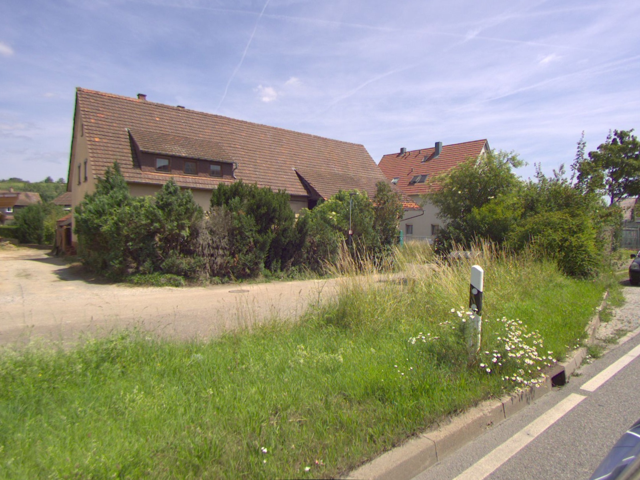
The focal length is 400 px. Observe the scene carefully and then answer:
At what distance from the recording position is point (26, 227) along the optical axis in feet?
149

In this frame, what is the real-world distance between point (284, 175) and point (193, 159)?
7209mm

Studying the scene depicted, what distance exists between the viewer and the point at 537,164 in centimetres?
1349

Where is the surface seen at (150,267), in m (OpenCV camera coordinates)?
(-6.46, 1.02, 15.13)

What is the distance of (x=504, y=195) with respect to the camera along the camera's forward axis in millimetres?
15784

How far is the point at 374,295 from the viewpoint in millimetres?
6686

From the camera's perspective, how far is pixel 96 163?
21.2 meters

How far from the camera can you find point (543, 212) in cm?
1343

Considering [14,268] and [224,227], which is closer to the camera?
[224,227]

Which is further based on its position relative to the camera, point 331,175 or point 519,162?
point 331,175

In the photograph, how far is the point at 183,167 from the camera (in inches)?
945

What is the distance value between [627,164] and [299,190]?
21154 millimetres

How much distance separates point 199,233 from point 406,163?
38.9 metres

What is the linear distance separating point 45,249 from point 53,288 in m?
36.6

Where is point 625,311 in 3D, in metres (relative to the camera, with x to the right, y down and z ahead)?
(6.54, 1.47, 8.50)

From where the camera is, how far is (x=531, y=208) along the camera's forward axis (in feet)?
47.1

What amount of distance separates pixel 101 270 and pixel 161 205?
3939mm

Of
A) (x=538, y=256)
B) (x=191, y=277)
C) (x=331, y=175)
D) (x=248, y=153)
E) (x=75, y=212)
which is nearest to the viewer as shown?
(x=538, y=256)

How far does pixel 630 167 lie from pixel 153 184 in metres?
29.6

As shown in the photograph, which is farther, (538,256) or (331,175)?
(331,175)

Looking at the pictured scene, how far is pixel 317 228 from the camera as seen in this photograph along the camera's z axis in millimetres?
19178

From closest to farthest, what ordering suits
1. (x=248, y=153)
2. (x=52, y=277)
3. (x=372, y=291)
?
(x=372, y=291)
(x=52, y=277)
(x=248, y=153)

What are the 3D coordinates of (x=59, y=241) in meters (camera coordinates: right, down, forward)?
(-23.55, 0.07, 35.80)
